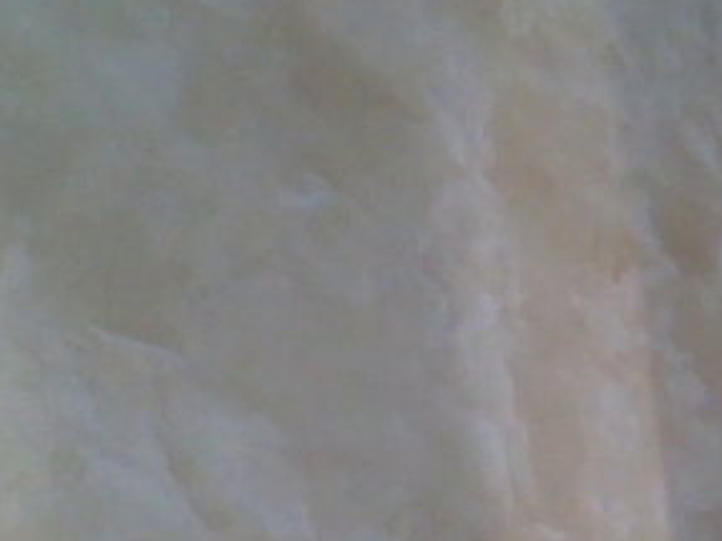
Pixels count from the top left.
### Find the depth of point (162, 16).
Around 26.0 centimetres.

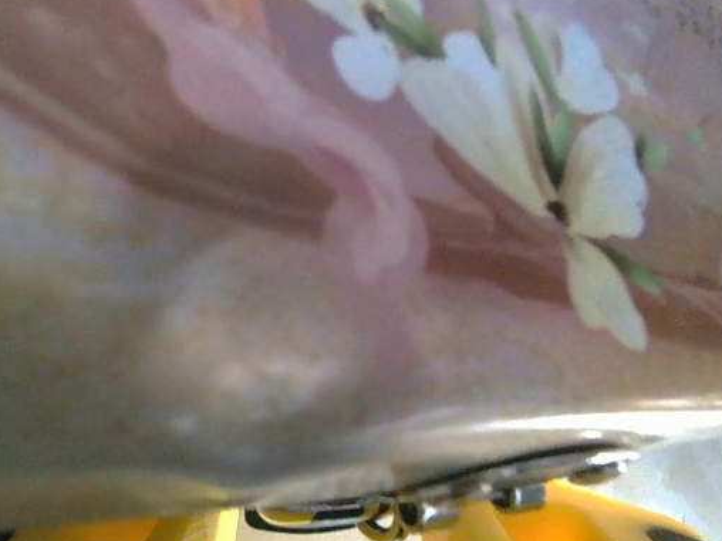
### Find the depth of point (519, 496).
Around 6.9 centimetres.

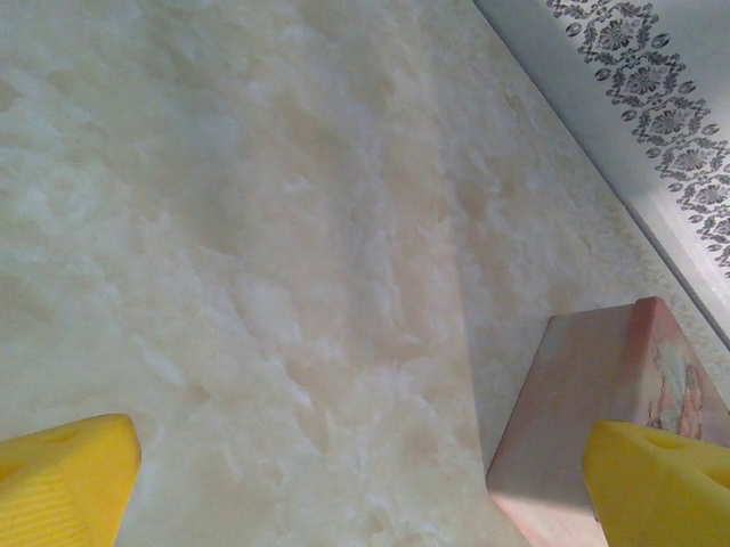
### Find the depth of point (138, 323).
Around 19.3 centimetres.

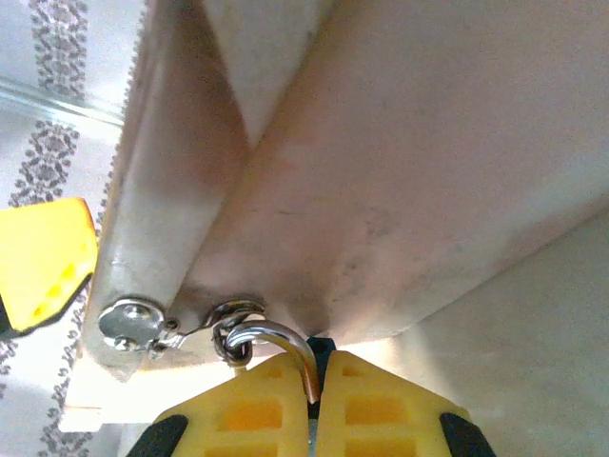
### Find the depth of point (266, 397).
Around 7.1 centimetres.

